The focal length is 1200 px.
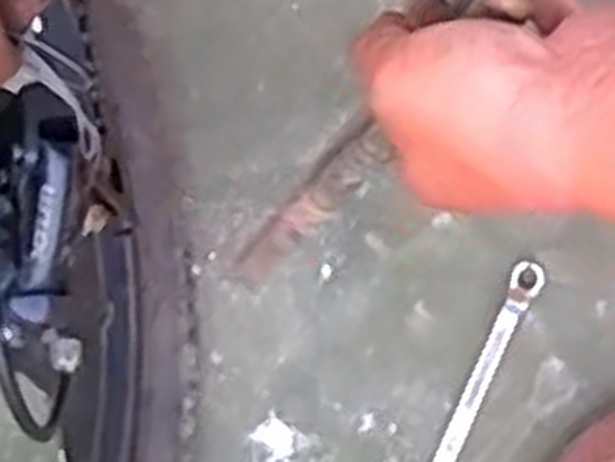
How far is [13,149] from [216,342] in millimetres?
262

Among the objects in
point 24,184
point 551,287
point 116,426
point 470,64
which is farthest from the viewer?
point 551,287

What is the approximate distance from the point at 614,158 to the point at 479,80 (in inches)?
2.04

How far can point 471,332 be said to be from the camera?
0.61 m

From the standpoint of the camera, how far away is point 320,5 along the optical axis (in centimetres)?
66.0

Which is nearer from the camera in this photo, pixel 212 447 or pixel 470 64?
pixel 470 64

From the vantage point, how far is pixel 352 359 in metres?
0.62

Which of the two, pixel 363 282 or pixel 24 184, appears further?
pixel 363 282

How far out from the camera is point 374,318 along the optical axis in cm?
62.1

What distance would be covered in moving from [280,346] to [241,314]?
2.7 cm

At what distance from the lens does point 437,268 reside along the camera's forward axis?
0.62 metres

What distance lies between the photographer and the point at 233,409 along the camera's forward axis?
0.62 m

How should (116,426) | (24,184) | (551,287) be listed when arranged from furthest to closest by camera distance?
1. (551,287)
2. (116,426)
3. (24,184)

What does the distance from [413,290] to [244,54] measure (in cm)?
15.9

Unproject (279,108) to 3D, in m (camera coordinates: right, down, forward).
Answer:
(-0.015, -0.066, 0.651)

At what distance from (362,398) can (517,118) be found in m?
0.30

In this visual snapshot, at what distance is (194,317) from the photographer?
0.62 metres

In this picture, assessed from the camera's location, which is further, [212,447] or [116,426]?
[212,447]

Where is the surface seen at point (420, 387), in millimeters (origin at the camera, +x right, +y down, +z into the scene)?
(57, 80, 612)

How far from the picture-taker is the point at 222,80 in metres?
0.66

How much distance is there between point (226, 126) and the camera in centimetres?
65.1

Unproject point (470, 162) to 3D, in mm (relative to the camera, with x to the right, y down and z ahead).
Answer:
(48, -20, 350)

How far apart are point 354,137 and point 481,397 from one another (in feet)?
0.74
